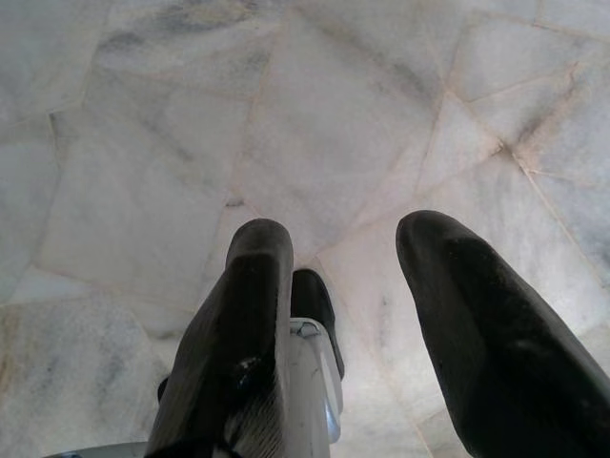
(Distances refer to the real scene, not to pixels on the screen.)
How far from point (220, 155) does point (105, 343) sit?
15.26 inches

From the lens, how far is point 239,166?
669mm

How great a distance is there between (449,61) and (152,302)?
657 millimetres

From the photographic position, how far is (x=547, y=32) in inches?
25.19

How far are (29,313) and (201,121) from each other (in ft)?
1.524

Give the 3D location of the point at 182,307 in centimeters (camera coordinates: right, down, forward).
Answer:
(-21.5, 14.1, 66.2)

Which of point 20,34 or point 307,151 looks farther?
point 20,34

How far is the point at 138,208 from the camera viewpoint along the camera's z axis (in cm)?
68.0

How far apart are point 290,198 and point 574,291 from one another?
491 millimetres

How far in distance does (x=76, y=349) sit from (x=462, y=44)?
0.855m

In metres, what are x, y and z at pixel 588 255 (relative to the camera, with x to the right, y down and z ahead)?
(0.459, 0.047, 0.624)

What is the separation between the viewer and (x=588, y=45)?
0.635 metres

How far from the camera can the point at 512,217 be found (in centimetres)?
63.3

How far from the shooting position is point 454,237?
0.260 feet

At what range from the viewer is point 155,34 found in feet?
2.304

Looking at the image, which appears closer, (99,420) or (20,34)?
(99,420)

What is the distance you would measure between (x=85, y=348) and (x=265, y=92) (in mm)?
553

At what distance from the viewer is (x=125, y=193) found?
685 millimetres

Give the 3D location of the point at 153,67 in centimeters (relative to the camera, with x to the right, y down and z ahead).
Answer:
(-28.1, -29.2, 69.8)

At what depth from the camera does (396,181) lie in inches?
25.38
